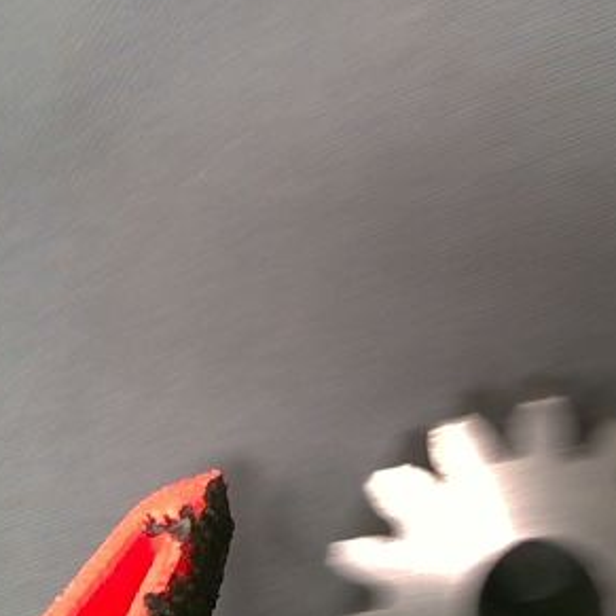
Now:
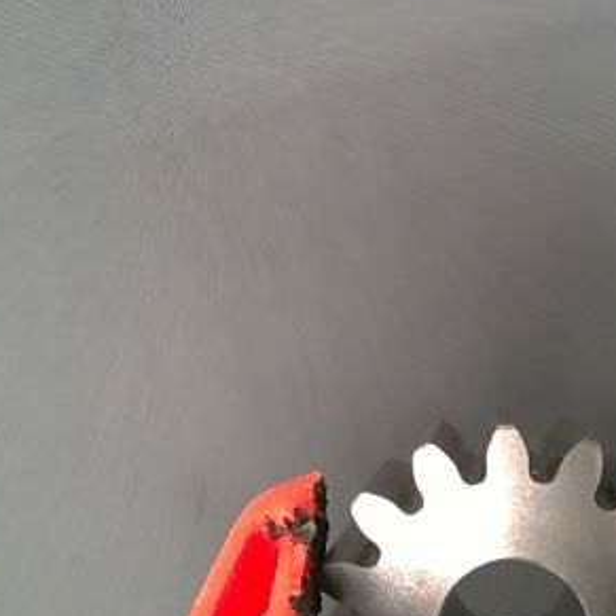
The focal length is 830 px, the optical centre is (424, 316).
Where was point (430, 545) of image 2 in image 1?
moved
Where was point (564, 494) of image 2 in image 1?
moved
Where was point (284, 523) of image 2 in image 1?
on the gripper
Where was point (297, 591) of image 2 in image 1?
on the gripper
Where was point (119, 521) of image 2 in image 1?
out of view
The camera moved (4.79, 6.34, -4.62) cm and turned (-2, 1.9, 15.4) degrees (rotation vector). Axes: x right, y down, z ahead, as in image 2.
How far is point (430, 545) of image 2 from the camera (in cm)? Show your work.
Match in image 1: it moved, so can't triangulate
Estimated depth ≈ 8.1 cm
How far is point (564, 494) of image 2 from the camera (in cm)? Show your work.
Match in image 1: it moved, so can't triangulate
Estimated depth ≈ 8.1 cm
